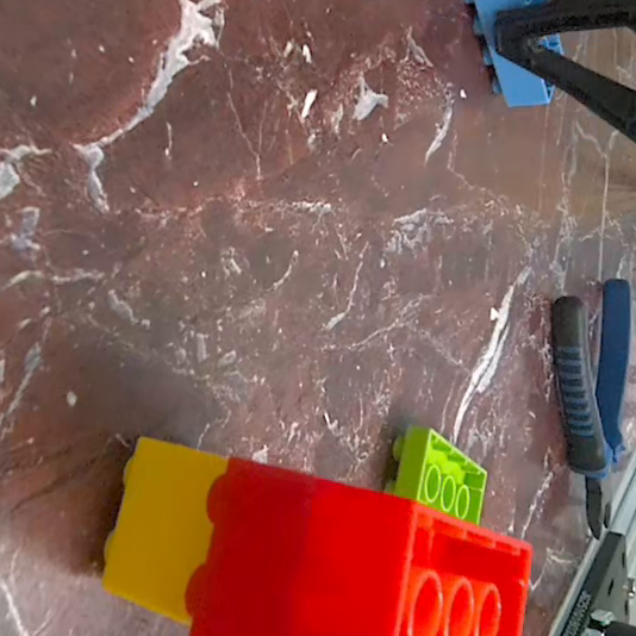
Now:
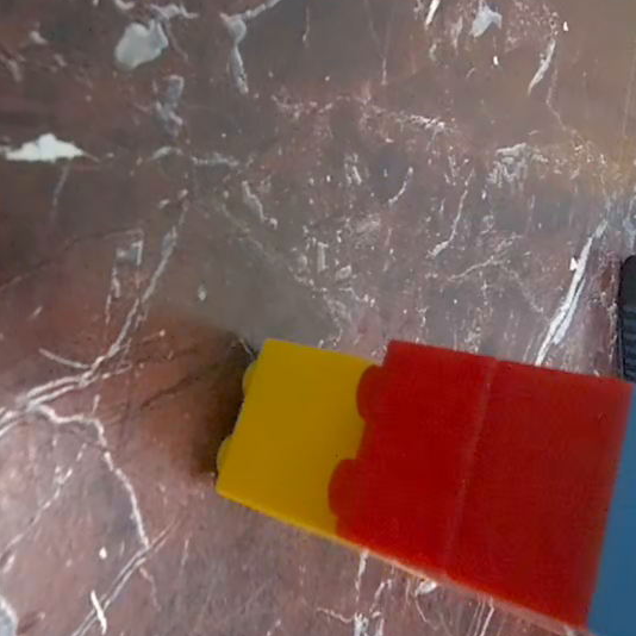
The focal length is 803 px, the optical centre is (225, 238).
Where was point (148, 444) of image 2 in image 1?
[22, 545]
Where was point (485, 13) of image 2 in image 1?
[368, 97]
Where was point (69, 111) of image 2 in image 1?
out of view
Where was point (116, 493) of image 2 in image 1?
out of view
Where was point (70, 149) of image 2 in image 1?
out of view
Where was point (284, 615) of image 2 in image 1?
out of view
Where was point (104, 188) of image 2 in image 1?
out of view
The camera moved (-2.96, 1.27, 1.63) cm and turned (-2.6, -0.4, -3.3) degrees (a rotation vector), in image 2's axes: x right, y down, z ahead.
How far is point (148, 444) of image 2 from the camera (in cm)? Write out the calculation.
Same point in image 1: (22, 545)
Lens distortion: small, but non-square pixels can throw off triangulation
Depth: about 15.4 cm
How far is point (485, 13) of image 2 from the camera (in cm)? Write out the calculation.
Same point in image 1: (368, 97)
Lens distortion: small, but non-square pixels can throw off triangulation
Depth: about 26.0 cm
